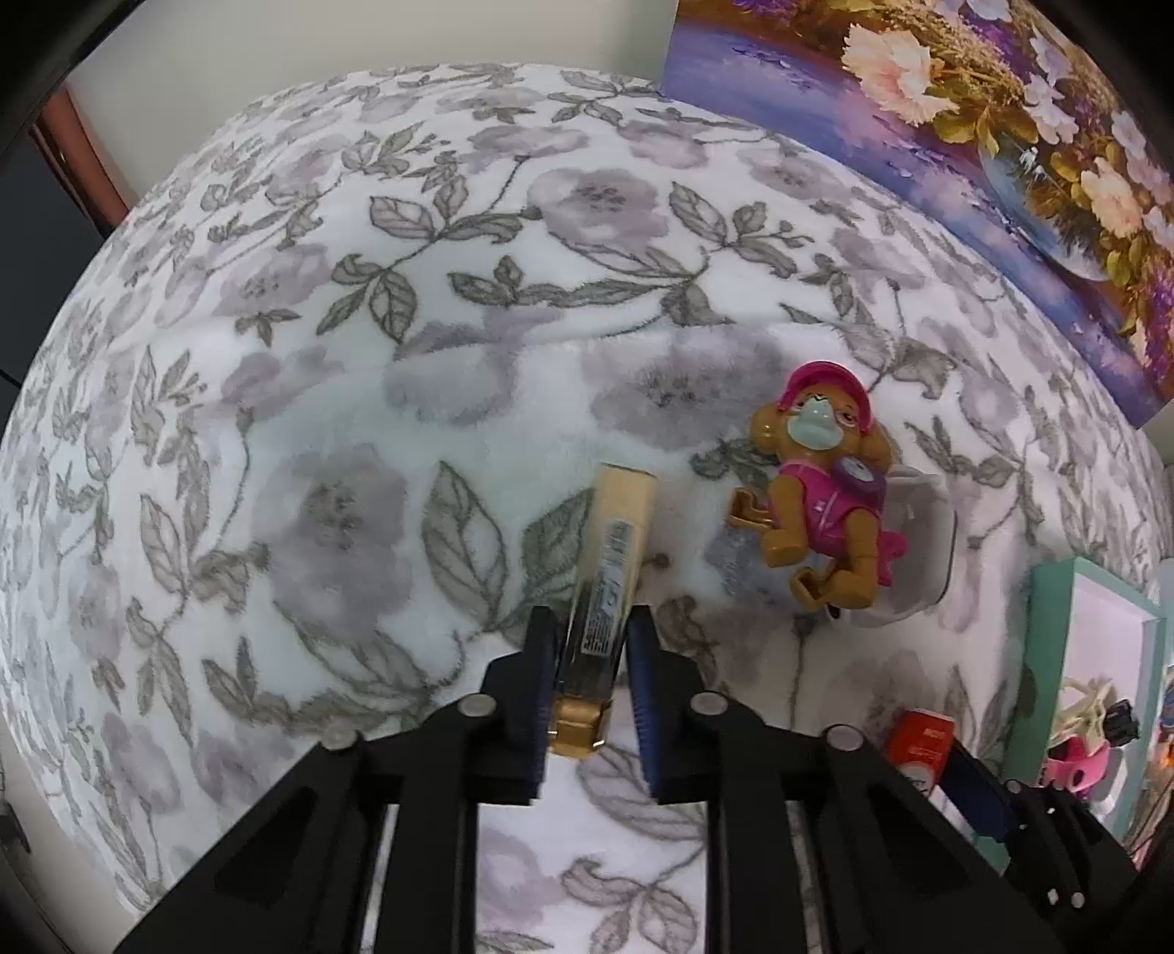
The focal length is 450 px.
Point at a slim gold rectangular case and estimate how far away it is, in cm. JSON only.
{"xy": [607, 579], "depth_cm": 11.9}
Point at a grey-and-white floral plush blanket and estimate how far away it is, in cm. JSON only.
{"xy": [330, 410], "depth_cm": 14.0}
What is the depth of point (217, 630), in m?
0.123
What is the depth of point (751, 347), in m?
0.151
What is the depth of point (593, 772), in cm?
12.2
